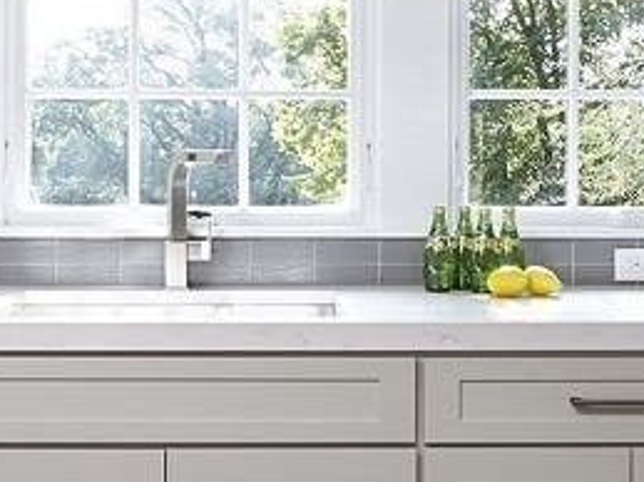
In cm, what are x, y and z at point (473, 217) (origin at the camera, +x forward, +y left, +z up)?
(336, -34, 5)

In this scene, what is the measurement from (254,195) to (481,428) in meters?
1.02

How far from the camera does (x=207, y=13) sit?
11.1ft

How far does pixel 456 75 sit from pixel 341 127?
283 mm

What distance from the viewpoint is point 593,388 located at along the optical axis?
8.52 feet

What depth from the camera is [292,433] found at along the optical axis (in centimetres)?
255

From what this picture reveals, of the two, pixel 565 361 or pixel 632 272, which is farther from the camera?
pixel 632 272

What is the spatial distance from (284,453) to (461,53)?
1219 millimetres

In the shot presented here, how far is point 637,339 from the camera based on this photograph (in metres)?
2.59

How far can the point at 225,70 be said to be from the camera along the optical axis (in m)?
3.39

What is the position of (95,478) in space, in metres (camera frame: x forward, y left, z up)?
(2.51, 0.39, -0.41)

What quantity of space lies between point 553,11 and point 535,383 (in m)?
1.18

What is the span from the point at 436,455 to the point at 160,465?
0.48m

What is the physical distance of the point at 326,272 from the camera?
332 centimetres

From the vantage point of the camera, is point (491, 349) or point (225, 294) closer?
point (491, 349)

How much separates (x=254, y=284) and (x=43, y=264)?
480 millimetres

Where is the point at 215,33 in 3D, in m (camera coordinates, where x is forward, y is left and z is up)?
(3.38, 0.25, 0.48)

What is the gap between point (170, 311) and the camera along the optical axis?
9.91ft

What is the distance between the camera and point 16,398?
8.21 ft

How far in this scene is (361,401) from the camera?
8.41 feet
